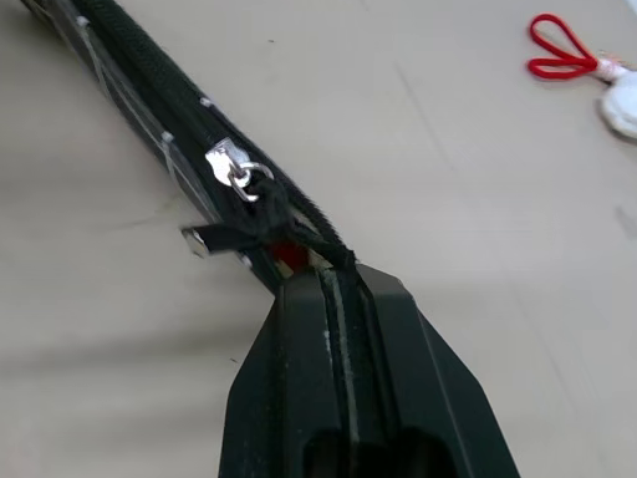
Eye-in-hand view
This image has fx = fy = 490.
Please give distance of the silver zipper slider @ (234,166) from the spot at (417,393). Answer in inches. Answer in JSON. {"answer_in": 2.5}
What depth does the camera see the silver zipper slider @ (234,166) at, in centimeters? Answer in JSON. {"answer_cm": 10.5}
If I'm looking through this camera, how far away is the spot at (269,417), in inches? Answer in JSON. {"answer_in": 2.4}
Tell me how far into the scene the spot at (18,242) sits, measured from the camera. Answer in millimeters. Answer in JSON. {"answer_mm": 194}
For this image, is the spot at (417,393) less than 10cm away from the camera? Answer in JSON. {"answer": true}
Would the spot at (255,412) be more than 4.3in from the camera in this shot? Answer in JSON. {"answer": false}
